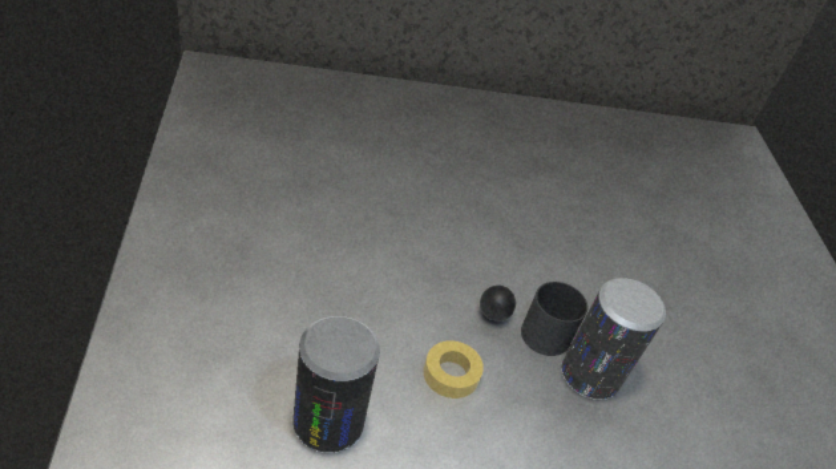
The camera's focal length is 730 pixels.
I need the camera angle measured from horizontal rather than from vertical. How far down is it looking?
42 degrees
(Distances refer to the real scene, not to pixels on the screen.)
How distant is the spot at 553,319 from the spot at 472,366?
10 cm
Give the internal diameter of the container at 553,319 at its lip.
5 cm
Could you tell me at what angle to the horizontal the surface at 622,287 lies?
0 degrees
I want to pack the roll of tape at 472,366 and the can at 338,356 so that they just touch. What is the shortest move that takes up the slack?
8 cm
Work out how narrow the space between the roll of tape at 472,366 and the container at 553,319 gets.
7 cm
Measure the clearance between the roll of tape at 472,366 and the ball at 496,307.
5 cm
